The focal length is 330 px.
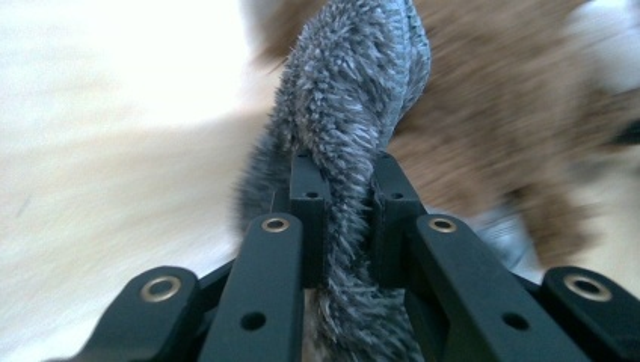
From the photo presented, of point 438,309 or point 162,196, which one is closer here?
point 438,309

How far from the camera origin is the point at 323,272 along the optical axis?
0.09m

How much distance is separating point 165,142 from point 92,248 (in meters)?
0.07

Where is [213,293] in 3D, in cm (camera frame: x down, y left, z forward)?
(2.4, 2.3, 7.1)

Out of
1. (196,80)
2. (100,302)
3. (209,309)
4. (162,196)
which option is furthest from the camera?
(196,80)

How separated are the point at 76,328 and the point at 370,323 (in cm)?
13.2

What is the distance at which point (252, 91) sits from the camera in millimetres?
245

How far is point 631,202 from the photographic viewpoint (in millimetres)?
270

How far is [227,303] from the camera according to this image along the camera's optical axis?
0.176ft

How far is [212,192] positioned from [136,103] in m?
0.09

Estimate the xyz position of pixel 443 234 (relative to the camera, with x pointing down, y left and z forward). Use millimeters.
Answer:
(12, -27, 72)

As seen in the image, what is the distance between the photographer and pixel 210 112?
0.736 feet

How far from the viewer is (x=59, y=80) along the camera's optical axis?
0.696ft

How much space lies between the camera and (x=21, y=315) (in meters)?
0.14

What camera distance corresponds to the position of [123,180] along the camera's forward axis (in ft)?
0.60

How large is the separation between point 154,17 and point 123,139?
0.14m

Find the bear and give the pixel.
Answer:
(491, 128)

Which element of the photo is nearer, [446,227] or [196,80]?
[446,227]

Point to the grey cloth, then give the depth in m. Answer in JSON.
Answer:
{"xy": [347, 98], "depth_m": 0.099}
